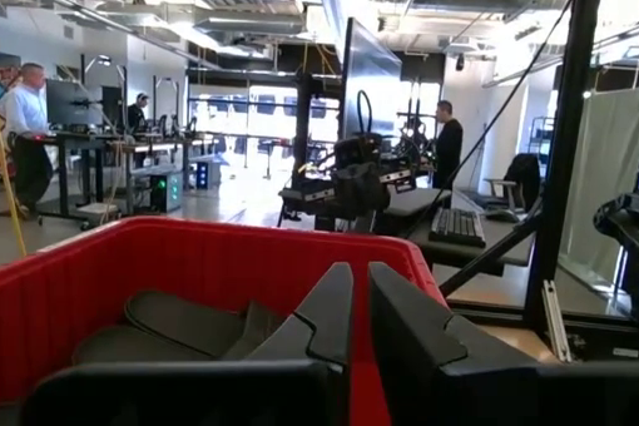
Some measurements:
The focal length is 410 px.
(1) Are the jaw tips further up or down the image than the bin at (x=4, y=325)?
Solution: Up
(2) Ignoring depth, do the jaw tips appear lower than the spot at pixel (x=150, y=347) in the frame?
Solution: Nope
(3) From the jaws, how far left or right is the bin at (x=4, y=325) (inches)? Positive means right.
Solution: -12.1
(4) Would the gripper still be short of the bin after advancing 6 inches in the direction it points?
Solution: Yep
